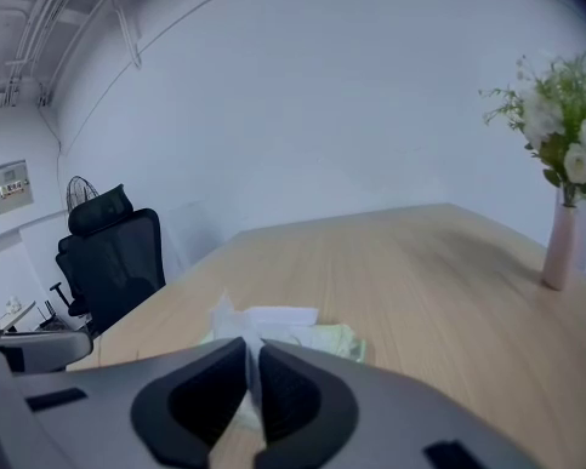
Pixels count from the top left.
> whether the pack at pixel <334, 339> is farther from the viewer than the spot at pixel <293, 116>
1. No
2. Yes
1.
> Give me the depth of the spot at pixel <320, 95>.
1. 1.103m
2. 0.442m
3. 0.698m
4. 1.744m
3.
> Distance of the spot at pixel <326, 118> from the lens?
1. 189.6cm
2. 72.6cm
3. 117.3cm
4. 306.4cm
2.
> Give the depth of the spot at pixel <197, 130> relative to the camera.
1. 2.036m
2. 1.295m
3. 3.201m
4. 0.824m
4.
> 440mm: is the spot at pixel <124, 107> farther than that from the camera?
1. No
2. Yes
2.
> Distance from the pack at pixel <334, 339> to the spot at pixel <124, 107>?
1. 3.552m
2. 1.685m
2.
